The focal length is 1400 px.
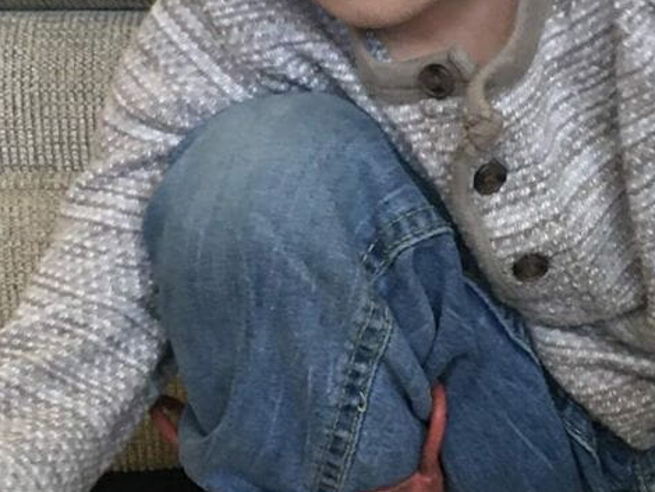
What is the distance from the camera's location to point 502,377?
629 mm

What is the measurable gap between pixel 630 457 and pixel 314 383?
16 cm

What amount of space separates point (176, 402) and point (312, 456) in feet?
0.36

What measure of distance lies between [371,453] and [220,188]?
130 millimetres

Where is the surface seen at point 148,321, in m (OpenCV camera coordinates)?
(-0.08, 0.03, 0.63)

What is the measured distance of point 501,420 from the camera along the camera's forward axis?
63cm

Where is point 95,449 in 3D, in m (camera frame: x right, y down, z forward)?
(-0.10, 0.09, 0.61)

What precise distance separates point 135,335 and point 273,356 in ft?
0.25

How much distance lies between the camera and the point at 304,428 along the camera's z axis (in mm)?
595

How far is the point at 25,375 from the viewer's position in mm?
602

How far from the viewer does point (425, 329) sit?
0.61 meters

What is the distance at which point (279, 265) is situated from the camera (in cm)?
57

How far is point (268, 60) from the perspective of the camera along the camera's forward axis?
24.9 inches

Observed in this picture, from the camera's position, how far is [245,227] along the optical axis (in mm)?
573

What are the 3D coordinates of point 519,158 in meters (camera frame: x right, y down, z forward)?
(0.08, -0.04, 0.59)

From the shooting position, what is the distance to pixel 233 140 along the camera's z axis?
60cm

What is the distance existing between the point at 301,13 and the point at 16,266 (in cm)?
30

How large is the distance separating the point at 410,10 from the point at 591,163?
0.10 meters
